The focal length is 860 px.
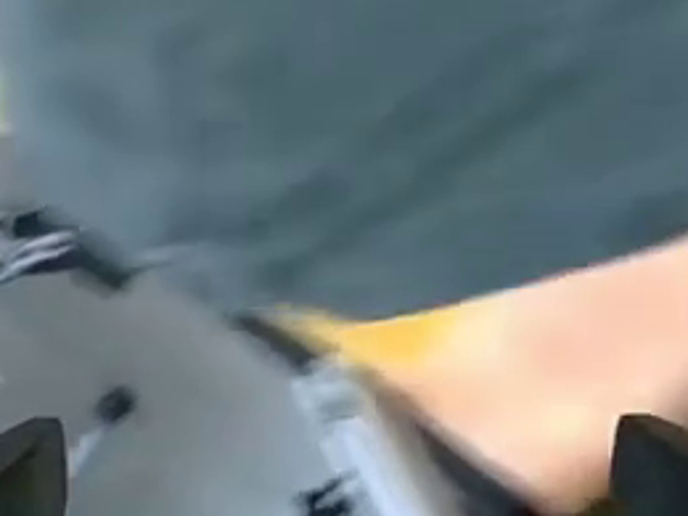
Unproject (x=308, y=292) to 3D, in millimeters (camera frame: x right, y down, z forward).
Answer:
(-11, 10, 245)

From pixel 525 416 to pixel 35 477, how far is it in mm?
240

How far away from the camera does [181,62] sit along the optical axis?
0.23 metres

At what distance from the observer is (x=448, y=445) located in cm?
31.6

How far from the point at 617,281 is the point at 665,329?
2.2cm

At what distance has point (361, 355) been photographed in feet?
1.02

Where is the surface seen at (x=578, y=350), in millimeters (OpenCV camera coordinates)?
(76, 31, 289)

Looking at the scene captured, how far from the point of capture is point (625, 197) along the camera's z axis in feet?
0.72

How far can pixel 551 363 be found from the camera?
29.3 cm

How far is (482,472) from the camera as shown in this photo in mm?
319

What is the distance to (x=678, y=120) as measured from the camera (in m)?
0.22

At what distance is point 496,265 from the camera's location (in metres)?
0.23

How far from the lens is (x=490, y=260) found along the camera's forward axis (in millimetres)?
232

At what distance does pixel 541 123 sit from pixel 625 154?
22 millimetres

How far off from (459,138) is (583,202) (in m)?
0.04

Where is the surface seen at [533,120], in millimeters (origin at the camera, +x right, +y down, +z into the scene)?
(46, -34, 219)
